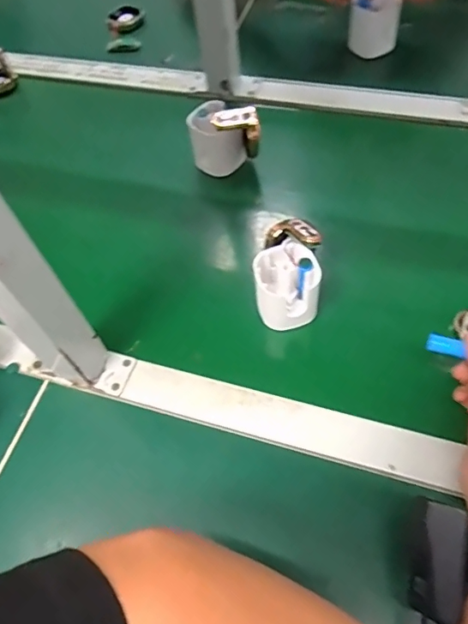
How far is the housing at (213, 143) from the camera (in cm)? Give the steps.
Opposite edges: (208, 100), (224, 176)
Actual size: about 9.4 cm
Size in pixels = sqrt((224 - 208)^2 + (176 - 100)^2) = 78 px
Focal length: about 480 px
Depth = focal length * actual size / size in pixels = 480 * 9.4 / 78 = 57.8 cm
